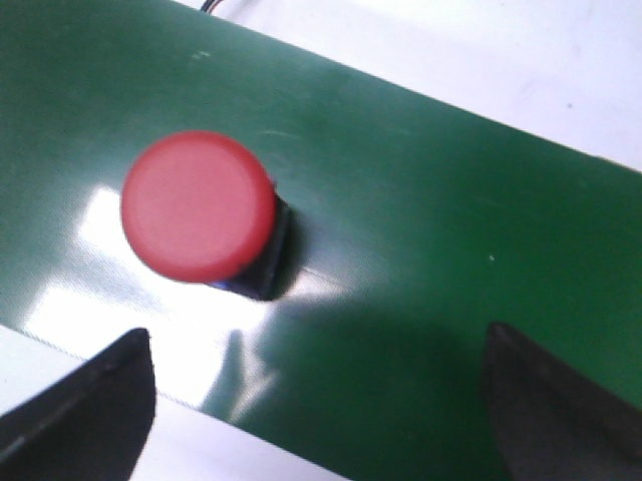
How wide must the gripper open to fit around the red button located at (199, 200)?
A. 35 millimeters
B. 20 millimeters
A. 35 millimeters
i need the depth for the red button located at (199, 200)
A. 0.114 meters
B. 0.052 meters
A. 0.114 meters
